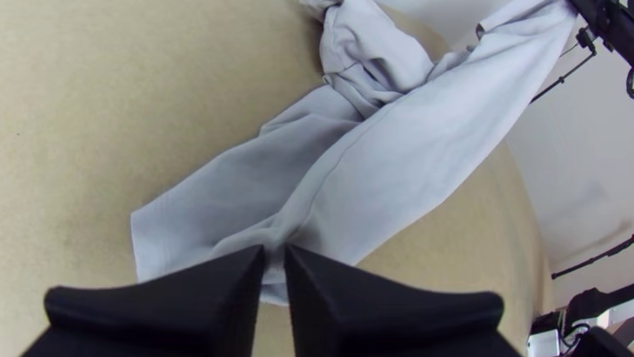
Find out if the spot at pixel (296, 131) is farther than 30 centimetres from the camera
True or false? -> false
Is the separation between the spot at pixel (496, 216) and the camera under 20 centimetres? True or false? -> false
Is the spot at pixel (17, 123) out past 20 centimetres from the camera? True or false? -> false
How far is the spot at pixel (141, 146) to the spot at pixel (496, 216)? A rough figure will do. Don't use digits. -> forty-seven centimetres
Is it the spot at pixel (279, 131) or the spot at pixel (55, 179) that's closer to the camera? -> the spot at pixel (55, 179)
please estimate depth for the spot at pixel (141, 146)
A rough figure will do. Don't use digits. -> fifteen centimetres
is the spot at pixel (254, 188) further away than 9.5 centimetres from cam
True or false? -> true
